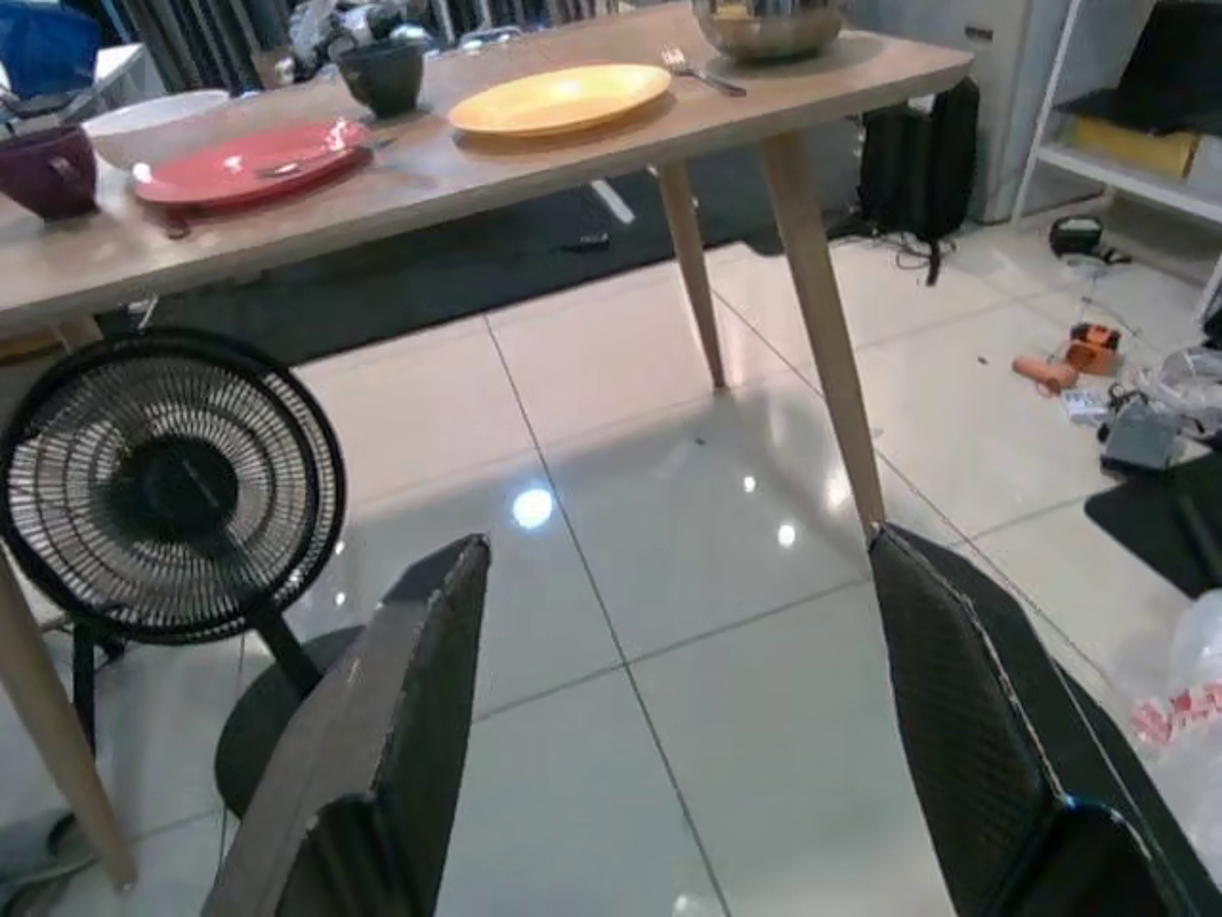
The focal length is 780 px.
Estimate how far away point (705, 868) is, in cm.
88.0
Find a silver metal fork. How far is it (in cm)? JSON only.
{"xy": [684, 65], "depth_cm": 83.6}
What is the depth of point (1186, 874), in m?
0.060
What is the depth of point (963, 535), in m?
1.204
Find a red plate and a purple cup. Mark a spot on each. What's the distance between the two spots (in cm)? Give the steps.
Red plate: pixel (270, 163), depth ~ 75.8 cm
Purple cup: pixel (48, 167), depth ~ 72.2 cm
Offset in the image plane ~ 19.1 cm
Depth offset = 75.8 - 72.2 = 3.6 cm
Straight-line distance = sqrt(offset in the image plane**2 + depth offset**2) = sqrt(19.1**2 + 3.6**2) = 19.4 cm
